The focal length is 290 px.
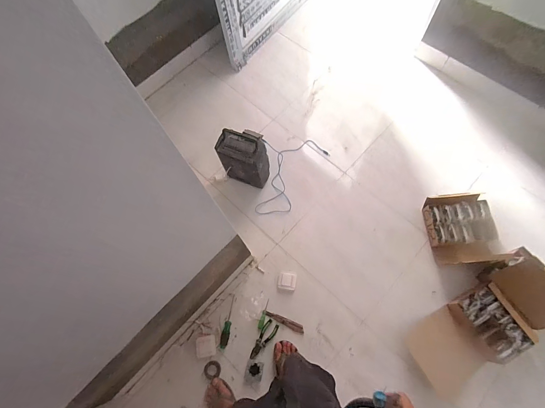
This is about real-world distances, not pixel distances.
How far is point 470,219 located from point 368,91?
856mm

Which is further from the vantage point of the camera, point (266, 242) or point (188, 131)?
point (188, 131)

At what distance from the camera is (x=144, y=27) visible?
1.49 metres

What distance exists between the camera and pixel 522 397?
1076 mm

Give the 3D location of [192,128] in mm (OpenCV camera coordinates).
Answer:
(-433, -408, 1568)

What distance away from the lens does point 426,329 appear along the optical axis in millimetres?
1180

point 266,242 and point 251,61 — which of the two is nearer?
point 266,242

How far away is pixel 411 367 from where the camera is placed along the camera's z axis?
1.10 meters

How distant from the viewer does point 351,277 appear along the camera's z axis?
1262mm

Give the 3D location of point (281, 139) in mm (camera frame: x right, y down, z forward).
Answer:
(48, -339, 1503)

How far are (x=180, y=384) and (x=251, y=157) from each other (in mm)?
981

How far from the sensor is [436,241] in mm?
1221

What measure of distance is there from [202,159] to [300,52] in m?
0.93

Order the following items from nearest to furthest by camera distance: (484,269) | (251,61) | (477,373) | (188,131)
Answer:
(477,373)
(484,269)
(188,131)
(251,61)

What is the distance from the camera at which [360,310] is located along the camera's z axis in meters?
1.21

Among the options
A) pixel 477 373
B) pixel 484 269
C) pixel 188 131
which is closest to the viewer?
pixel 477 373

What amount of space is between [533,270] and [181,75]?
191.1cm

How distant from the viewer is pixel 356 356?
3.740ft

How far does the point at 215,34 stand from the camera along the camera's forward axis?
1.73 meters

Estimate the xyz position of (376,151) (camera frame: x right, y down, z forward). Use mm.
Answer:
(539, -270, 1477)

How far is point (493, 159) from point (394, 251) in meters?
0.66

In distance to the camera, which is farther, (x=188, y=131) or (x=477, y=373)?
(x=188, y=131)

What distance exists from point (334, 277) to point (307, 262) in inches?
5.14
